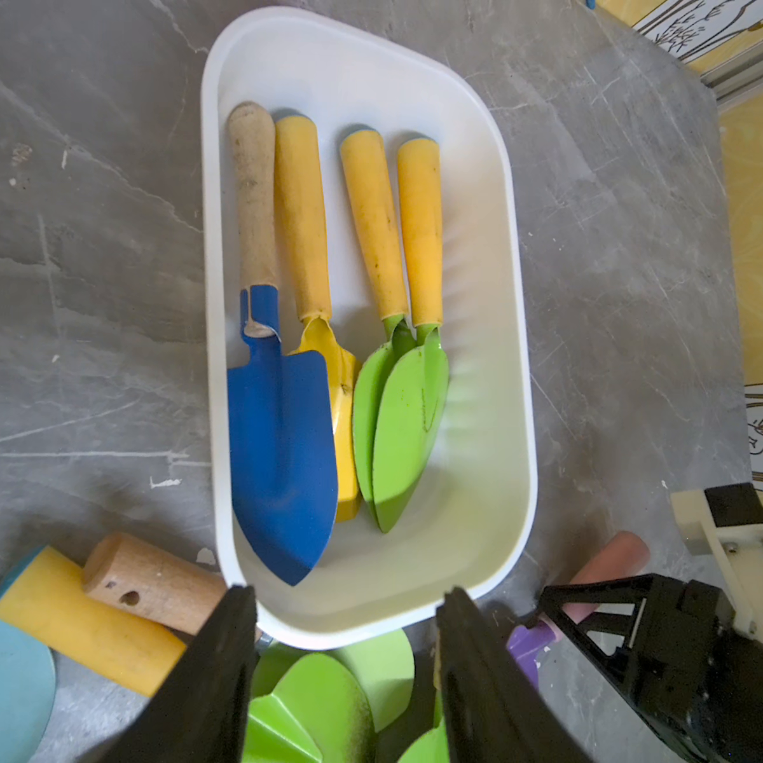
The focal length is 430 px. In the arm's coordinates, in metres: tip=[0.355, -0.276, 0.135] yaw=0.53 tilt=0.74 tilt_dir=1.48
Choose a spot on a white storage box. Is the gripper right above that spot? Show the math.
White storage box: at (519, 371)
Spot straight below the gripper: (214, 508)
Offset right in the image ≈ 0.142 m
Offset up in the image ≈ 0.064 m
Image right, in the arm's axes = (cos(yaw), sin(yaw)) = (cos(0.53), sin(0.53)) = (0.863, 0.506)
Image up, in the arm's axes = (-sin(yaw), cos(yaw)) = (-0.506, 0.863)
Move = offset right × image right + offset up × image up = 0.142 × (0.863, 0.506) + 0.064 × (-0.506, 0.863) = (0.090, 0.127) m
Goal = tip + move = (0.355, -0.276) + (0.090, 0.127) = (0.445, -0.149) m
Length of the move = √(0.090² + 0.127²) = 0.156 m
Lined up (within 0.02 m)? 0.156 ≥ 0.02, so no
